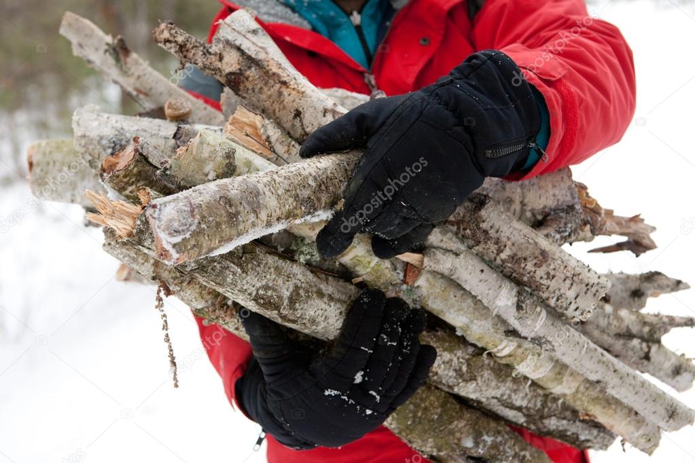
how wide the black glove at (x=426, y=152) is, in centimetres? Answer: 10.2 centimetres.
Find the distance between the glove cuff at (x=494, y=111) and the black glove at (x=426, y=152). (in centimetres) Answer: 7.4 centimetres.
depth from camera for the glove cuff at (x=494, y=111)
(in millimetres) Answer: 637 millimetres.
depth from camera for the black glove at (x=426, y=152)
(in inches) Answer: 24.0 inches.
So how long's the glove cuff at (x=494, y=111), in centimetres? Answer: 10.4 centimetres.
